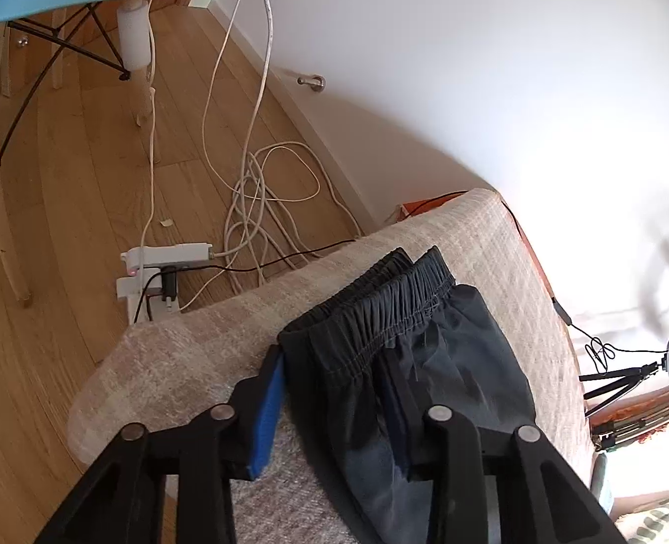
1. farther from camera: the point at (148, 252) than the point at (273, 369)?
Yes
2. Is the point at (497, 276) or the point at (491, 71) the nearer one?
The point at (497, 276)
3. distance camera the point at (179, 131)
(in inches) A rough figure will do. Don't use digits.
Twenty-one inches
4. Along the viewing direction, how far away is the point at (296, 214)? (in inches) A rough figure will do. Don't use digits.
Twenty-six inches
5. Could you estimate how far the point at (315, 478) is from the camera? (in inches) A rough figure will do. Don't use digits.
Four inches
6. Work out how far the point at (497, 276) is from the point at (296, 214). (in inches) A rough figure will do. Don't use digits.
Eighteen inches
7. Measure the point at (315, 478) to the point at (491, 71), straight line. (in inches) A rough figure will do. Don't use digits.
Twenty-six inches
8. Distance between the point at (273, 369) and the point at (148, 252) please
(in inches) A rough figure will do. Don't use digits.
Fourteen inches
